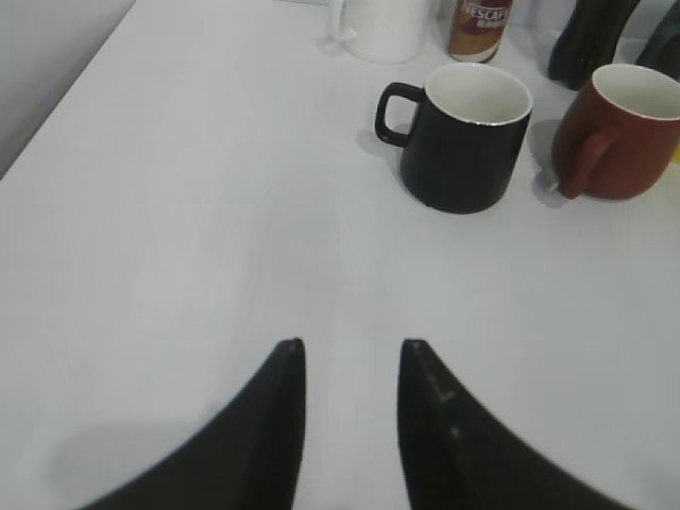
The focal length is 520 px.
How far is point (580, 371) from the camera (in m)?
0.326
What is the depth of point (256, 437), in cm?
7.8
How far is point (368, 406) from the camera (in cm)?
30.0
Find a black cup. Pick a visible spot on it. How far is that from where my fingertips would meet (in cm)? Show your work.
Where the fingertips would meet: pixel (350, 374), depth ≈ 12.0 cm
Black cup: pixel (461, 146), depth ≈ 37.3 cm
Forward = object depth - fingertip depth = 37.3 - 12.0 = 25.3 cm
Right of the fingertips ≈ 8.4 cm
Down from the fingertips ≈ -9.6 cm
Straight-line distance = √(forward² + right² + down²) = √(25.3² + 8.4² + (-9.6)²) = 28.3 cm
